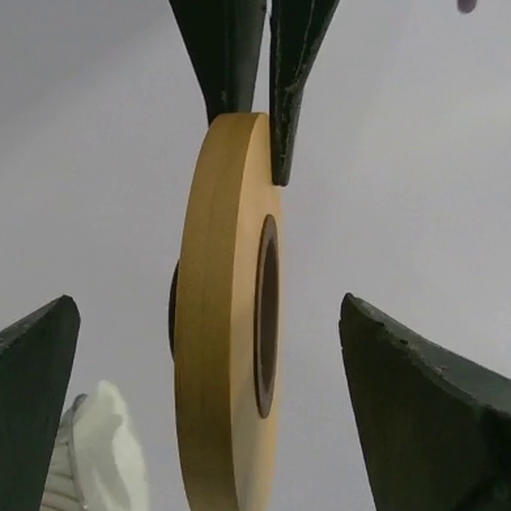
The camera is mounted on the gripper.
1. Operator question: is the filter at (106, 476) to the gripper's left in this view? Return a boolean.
True
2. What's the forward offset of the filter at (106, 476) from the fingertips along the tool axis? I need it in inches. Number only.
0.6
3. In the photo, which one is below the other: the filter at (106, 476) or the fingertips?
The filter at (106, 476)
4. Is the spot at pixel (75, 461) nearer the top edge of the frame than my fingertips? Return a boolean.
False
